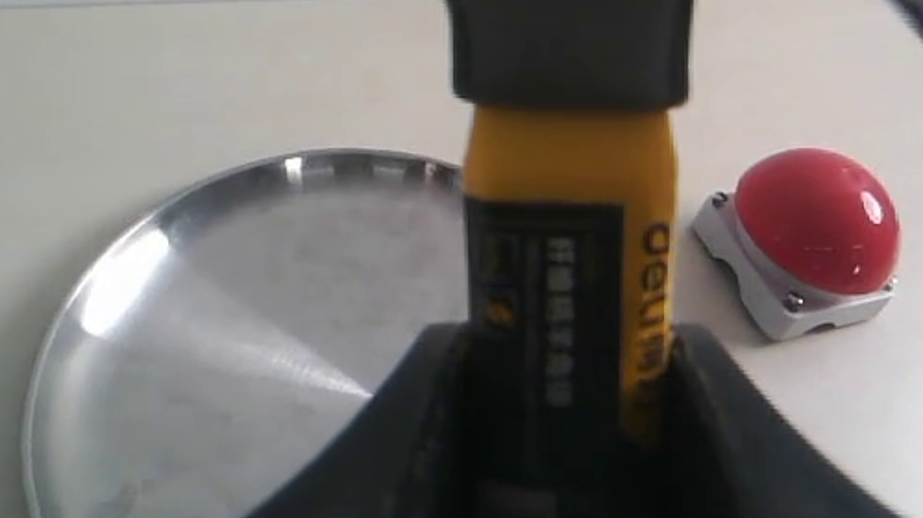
Could you tell me the width of the red button?
A. 8.9 cm
B. 5.9 cm
Answer:
A. 8.9 cm
